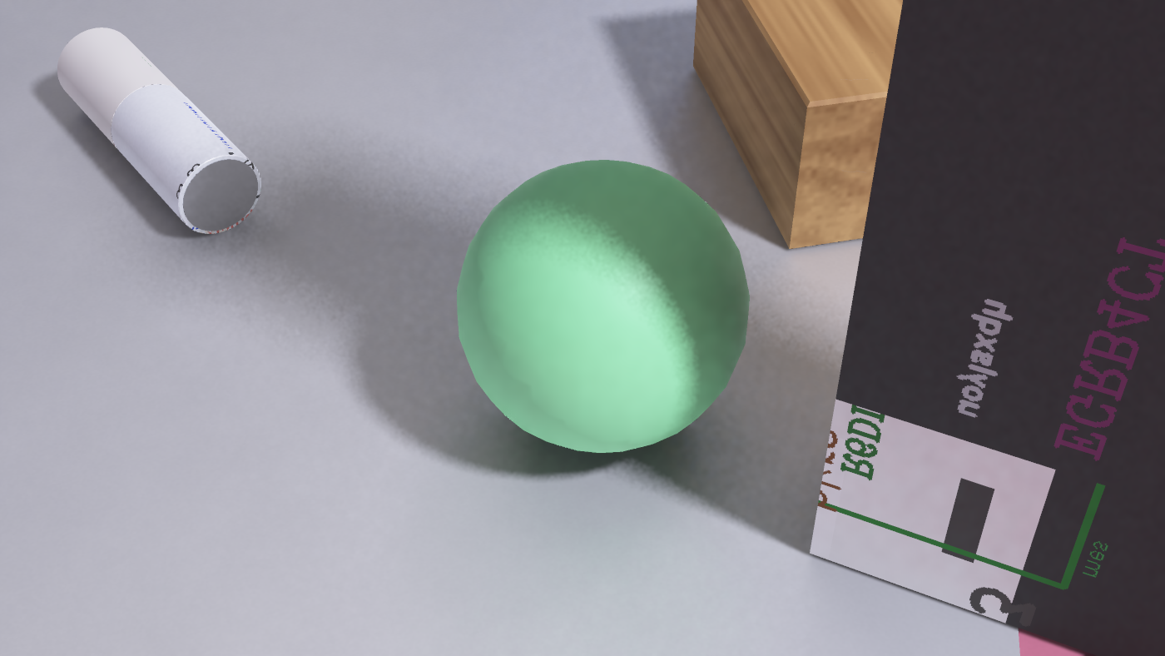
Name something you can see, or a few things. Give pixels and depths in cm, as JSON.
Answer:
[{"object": "ball", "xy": [602, 305], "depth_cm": 25.8}]

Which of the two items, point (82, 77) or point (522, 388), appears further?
point (82, 77)

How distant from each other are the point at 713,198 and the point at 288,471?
127mm

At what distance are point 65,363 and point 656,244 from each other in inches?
5.39

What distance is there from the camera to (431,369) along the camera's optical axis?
12.36 inches

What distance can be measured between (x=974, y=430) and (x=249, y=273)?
17.3 cm

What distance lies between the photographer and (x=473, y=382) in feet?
1.021

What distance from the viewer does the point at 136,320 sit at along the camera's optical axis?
0.325 metres

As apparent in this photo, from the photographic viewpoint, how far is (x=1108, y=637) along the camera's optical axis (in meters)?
0.256

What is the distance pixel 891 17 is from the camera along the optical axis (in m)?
0.342

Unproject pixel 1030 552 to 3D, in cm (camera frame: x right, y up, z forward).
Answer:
(7.6, -3.8, 25.1)

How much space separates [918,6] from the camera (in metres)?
0.197

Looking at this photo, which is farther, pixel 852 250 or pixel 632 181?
pixel 852 250

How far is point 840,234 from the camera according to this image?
0.343 m

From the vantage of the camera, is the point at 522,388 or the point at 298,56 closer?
the point at 522,388

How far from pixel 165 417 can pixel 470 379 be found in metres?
0.063

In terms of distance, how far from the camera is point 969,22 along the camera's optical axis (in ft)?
0.640

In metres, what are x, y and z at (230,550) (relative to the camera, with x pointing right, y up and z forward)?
(-0.066, -0.042, 0.278)
